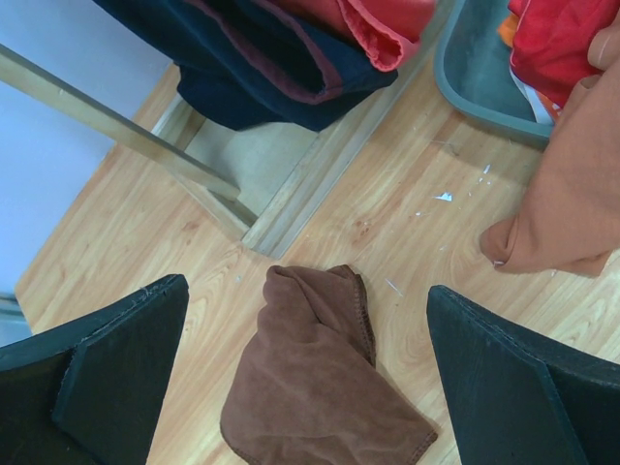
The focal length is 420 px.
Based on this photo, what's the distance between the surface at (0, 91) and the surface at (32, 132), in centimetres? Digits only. 6.3
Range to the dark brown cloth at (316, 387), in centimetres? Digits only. 33.2
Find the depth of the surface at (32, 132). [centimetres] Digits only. 56.8
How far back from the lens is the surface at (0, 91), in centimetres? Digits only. 52.0
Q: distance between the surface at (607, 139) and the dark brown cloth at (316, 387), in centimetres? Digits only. 26.7
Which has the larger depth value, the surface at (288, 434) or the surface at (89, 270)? surface at (89, 270)
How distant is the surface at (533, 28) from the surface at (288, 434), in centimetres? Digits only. 36.1
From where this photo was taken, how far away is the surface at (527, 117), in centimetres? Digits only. 35.9
